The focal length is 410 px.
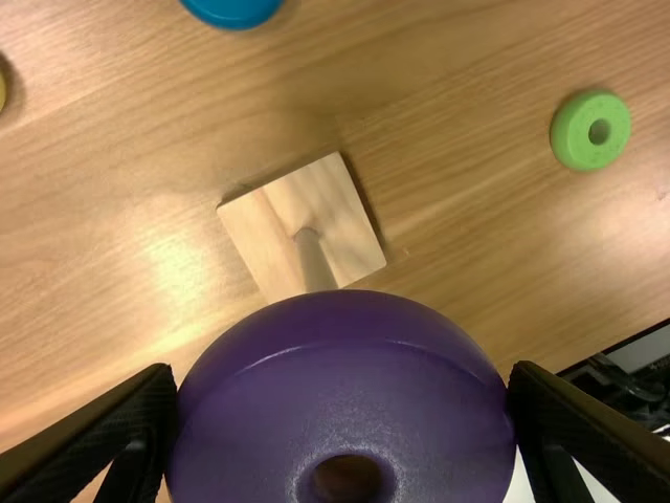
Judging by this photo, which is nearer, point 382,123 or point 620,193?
point 382,123

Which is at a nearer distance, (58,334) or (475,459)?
(475,459)

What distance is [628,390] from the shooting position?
35.2 cm

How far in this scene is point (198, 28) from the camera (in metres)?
0.236

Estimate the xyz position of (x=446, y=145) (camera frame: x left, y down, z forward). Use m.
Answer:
(-0.074, -0.072, 0.281)

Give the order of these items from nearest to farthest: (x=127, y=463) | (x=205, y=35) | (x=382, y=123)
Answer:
(x=127, y=463) → (x=205, y=35) → (x=382, y=123)

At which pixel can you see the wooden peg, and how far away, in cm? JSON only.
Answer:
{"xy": [315, 261], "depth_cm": 20.5}

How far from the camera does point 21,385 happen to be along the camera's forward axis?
0.279m

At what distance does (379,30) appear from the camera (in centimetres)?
25.2

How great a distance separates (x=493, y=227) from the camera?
30.5cm

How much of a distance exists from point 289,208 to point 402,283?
10.6 cm

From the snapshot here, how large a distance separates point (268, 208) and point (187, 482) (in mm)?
189

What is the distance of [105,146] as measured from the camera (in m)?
0.245

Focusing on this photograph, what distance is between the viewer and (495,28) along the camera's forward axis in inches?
10.37

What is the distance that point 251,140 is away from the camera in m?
0.259

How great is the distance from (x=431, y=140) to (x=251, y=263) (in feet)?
0.478

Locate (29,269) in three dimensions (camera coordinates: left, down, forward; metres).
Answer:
(0.197, 0.013, 0.259)

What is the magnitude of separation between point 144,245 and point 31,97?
0.103 meters
